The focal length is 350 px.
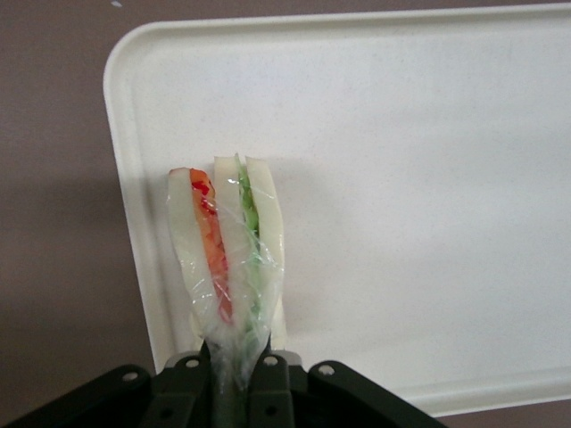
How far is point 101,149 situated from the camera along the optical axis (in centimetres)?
20.0

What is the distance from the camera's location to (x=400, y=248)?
0.758 ft

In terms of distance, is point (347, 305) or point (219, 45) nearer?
point (219, 45)

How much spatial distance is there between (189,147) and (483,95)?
0.602ft

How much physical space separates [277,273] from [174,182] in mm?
64

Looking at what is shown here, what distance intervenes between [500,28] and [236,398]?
0.802 feet

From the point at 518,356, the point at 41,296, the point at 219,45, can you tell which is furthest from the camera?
the point at 518,356

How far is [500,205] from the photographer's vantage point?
23.2 cm

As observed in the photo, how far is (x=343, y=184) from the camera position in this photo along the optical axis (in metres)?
0.218

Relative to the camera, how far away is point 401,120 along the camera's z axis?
212 millimetres

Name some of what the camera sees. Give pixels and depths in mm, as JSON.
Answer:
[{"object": "tray", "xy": [427, 179], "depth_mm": 222}, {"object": "sandwich", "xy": [228, 250], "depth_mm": 140}]

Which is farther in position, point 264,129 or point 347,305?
point 347,305

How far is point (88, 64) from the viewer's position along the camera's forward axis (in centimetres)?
19.0

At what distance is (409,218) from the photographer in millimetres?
227

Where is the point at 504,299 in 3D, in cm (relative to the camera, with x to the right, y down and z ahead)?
(15.6, 5.8, 24.8)

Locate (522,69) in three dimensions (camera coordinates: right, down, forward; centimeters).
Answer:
(14.6, -9.3, 21.4)

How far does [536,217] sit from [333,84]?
168 mm

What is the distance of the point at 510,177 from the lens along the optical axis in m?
0.228
